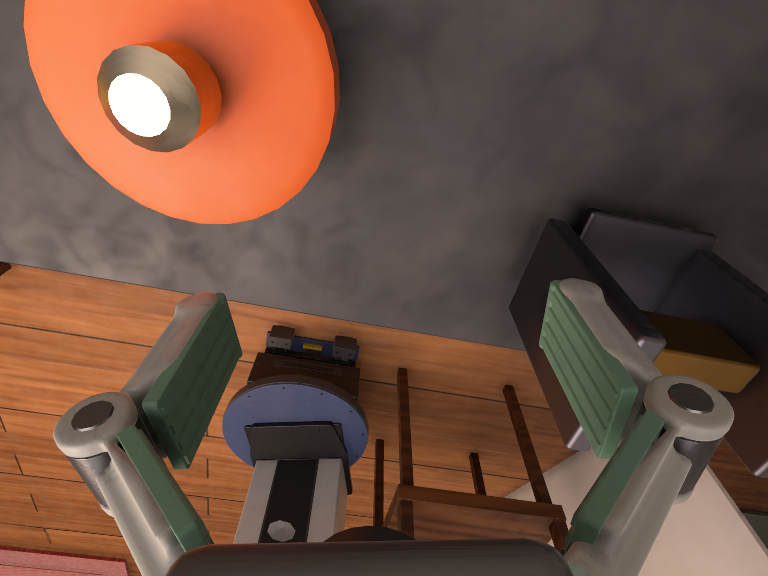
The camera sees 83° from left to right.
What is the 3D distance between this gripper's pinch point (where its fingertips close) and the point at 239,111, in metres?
0.083

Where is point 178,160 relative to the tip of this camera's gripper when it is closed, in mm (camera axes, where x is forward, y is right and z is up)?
(16, -73, 54)

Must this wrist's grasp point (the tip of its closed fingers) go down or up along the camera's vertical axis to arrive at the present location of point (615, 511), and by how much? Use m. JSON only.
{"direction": "down", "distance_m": 0.027}

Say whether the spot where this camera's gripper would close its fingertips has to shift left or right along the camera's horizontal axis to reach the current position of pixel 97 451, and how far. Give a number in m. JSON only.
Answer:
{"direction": "left", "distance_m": 0.058}

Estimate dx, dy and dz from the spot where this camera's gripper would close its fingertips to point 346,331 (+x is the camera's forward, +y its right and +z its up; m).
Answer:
(1.251, -0.121, -0.130)

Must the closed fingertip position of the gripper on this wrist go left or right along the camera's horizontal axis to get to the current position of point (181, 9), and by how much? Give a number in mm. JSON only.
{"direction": "left", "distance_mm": 61}

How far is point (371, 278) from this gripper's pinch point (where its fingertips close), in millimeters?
117

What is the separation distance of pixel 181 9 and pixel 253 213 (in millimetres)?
66

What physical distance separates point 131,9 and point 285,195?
0.069 metres

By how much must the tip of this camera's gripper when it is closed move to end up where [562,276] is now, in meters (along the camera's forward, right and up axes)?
(0.052, 0.076, 0.014)

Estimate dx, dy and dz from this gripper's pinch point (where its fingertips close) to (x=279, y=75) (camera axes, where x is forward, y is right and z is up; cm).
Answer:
(0.1, -3.4, 7.6)

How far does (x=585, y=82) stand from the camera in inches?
7.68

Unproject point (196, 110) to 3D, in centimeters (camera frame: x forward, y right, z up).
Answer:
(12.1, -5.2, 5.0)

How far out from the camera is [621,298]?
15.3cm

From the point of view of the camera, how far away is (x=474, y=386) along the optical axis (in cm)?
151.7

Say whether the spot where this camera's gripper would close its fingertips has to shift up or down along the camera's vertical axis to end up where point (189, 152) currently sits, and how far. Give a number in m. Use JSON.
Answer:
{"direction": "up", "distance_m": 0.056}

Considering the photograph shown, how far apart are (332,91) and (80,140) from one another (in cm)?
8.8

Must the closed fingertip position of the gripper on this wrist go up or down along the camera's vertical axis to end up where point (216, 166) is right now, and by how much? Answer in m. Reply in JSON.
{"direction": "up", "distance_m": 0.052}

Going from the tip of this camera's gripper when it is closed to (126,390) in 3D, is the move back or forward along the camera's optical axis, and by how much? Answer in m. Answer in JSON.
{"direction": "back", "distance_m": 0.038}

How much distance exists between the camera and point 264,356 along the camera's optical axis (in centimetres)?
132.2
